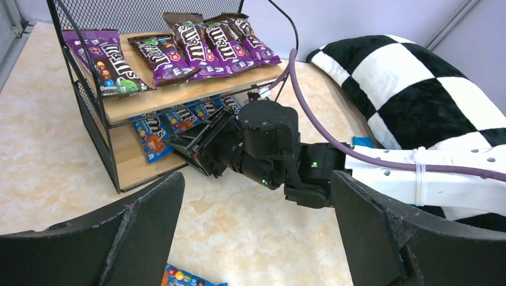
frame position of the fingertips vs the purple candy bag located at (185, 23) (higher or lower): lower
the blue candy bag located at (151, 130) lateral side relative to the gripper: left
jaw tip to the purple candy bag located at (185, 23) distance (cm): 33.0
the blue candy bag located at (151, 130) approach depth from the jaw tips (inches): 8.7
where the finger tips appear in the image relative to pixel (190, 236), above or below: above
